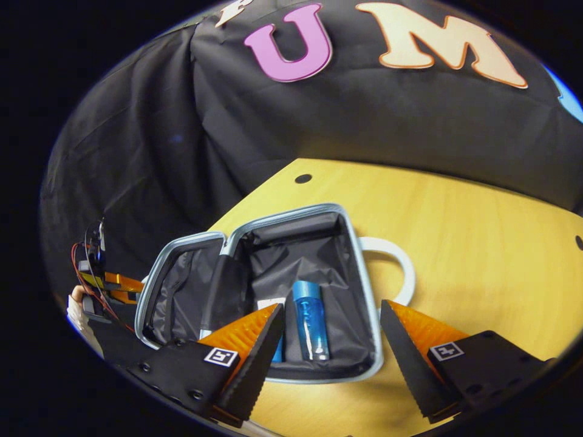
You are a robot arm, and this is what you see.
range to the surface at (225, 172) ... 36 inches.
distance camera to the surface at (435, 214) ... 13 inches.
sensor-to-surface at (277, 274) distance ... 13 inches.
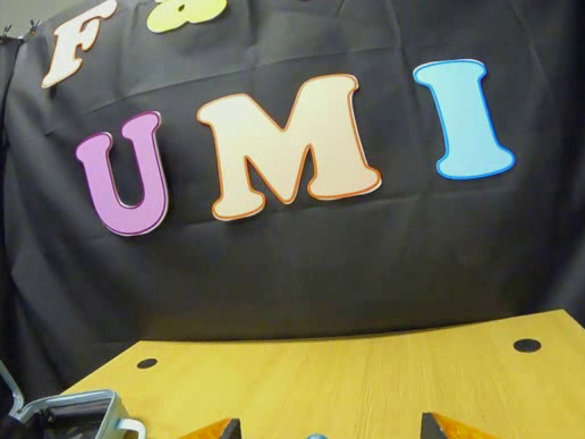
range to the surface at (288, 227) ... 31 inches.
distance camera to the surface at (64, 228) ... 38 inches.
sensor-to-surface at (179, 60) distance ... 34 inches.
